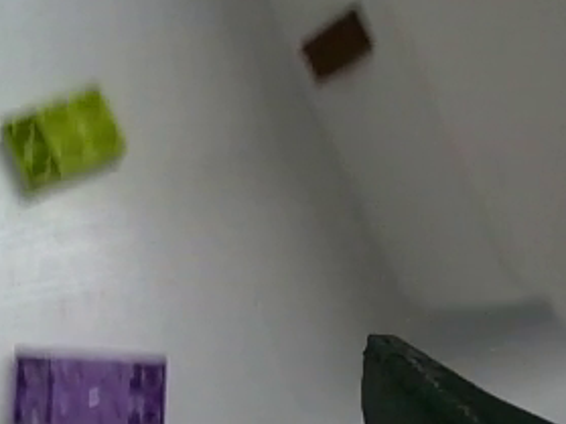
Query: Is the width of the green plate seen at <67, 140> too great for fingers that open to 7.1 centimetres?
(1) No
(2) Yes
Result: 1
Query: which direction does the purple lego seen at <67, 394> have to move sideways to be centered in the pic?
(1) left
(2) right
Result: 2
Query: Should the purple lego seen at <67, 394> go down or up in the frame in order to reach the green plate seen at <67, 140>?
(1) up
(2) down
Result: 1
